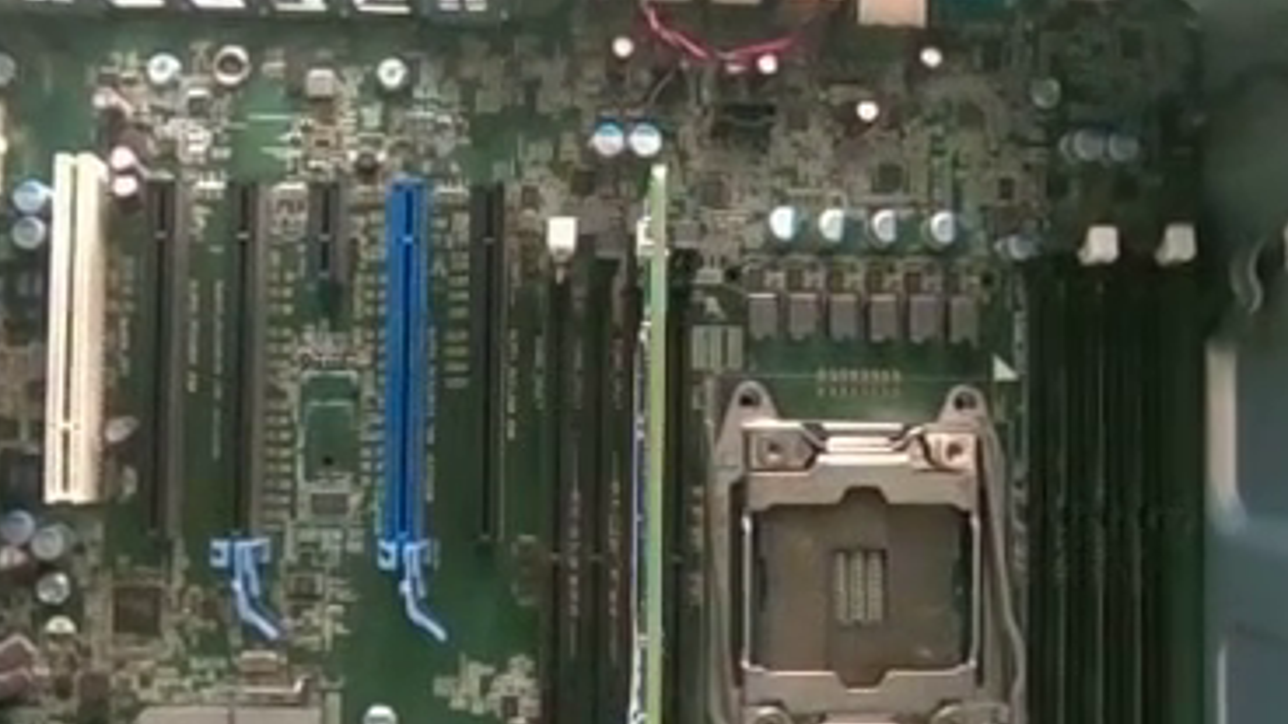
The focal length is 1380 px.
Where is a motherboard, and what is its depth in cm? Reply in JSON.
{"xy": [561, 452], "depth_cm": 35.0}
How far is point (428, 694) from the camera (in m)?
0.35
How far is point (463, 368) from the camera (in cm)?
35.1
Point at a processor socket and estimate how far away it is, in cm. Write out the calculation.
Location: (866, 645)
Endpoints: (712, 584), (992, 584)
Size in the image = 992 − 712 = 280 px
Real size ≈ 7.2 cm
Distance from the camera = focal length × real size ÷ size in the image = 1380 × 7.2 ÷ 280 = 35.5 cm
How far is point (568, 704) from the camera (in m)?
0.35
